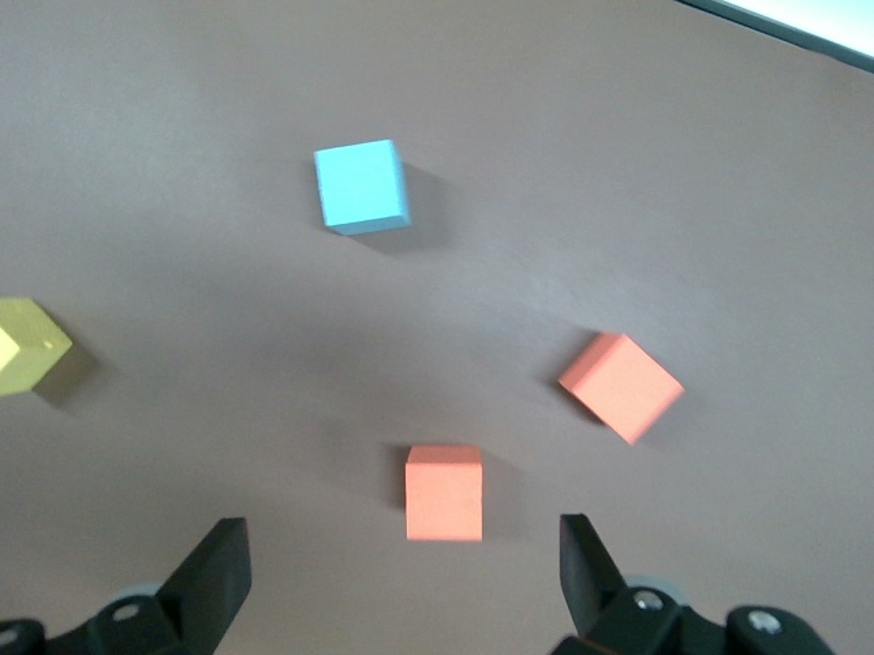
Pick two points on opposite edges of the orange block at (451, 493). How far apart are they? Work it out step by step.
Actual span ≈ 6.0 cm
Edge pixels: (404, 493), (482, 493)
Apparent span = 482 - 404 = 78 px
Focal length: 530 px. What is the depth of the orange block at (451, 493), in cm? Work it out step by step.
Distance from the camera = focal length * actual span / apparent span = 530 * 6.0 / 78 = 40.8 cm
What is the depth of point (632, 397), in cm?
39.9
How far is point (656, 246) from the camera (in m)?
0.454
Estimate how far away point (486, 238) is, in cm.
46.1
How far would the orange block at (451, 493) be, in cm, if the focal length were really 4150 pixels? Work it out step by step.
Distance from the camera = focal length * actual span / apparent span = 4150 * 6.0 / 78 = 319.2 cm
